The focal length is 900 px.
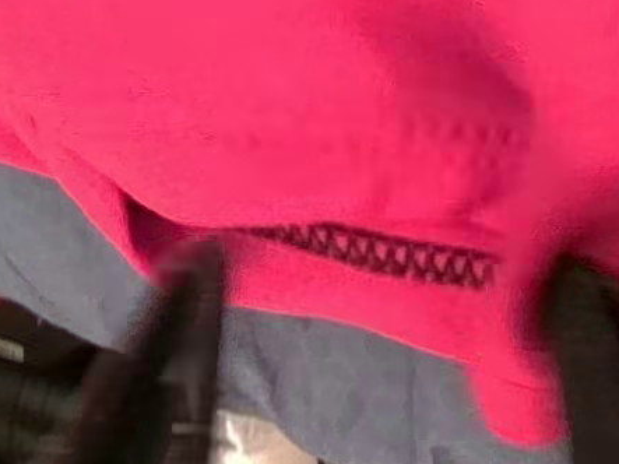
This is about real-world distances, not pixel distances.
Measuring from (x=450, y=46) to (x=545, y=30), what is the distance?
1.9cm

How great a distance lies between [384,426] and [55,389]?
0.536 metres

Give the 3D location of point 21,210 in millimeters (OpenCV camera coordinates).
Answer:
(-70, -5, 218)

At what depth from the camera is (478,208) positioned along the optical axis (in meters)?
0.142

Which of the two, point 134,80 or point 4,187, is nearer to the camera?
point 134,80

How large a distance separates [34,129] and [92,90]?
0.050ft

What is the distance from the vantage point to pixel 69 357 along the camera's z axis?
0.672 metres

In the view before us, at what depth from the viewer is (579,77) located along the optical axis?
0.398ft

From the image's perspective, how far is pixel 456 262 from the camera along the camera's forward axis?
0.149 m

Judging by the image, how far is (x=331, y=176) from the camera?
0.145 m

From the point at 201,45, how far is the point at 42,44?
1.14 inches

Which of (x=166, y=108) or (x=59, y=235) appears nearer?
(x=166, y=108)

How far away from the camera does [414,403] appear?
0.626 ft

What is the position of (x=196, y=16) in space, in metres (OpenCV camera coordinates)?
(-0.019, -0.035, 0.151)

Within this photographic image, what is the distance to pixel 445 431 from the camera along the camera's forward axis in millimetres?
187

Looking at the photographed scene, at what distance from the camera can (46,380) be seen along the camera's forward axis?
26.96 inches

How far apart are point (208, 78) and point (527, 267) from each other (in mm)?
60

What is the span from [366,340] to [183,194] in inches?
2.29

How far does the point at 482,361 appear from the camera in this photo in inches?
5.97

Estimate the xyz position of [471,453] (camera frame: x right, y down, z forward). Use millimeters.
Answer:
(34, 47, 187)
